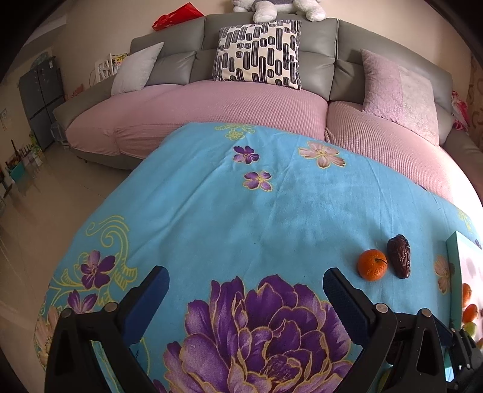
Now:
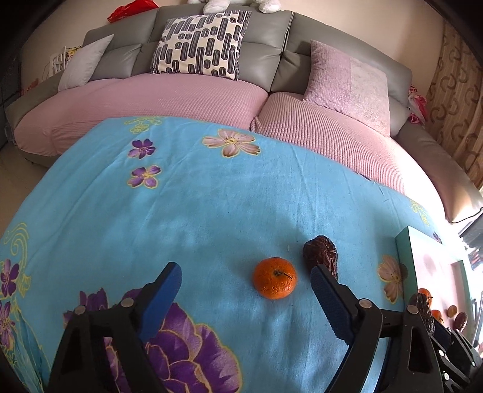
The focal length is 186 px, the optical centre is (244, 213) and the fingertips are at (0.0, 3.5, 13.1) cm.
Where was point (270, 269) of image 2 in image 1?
[372, 257]
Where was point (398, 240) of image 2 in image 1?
[448, 243]
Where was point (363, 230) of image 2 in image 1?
[424, 233]
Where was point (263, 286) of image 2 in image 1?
[368, 269]
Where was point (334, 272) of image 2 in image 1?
[409, 263]
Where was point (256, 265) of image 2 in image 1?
[359, 256]
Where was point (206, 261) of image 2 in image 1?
[324, 252]
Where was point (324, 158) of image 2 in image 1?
[390, 170]
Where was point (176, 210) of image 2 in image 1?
[295, 211]
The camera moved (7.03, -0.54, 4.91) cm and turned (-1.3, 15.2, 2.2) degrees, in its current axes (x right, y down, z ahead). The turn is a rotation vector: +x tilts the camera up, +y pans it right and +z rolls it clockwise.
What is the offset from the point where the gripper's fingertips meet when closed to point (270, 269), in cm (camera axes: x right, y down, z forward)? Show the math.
Same point in image 1: (372, 257)
Lens distortion: too large to triangulate
Estimated depth ≈ 14.1 cm
Right of the camera ≈ 2.1 cm
Down from the camera ≈ 4.5 cm
From the fingertips = (right, down, depth) − fingertips = (2.1, 4.5, 14.1) − (0.0, 3.5, 13.1) = (2.1, 1.0, 1.0) cm
Between the fingers? maybe
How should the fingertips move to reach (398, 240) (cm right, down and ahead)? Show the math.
Same point in image 1: (448, 243)
Lens distortion: too large to triangulate
Estimated depth ≈ 21.1 cm
Right of the camera ≈ 23.7 cm
Down from the camera ≈ 4.2 cm
From the fingertips = (right, down, depth) − fingertips = (23.7, 4.2, 21.1) − (0.0, 3.5, 13.1) = (23.7, 0.7, 8.0) cm
Between the fingers? no
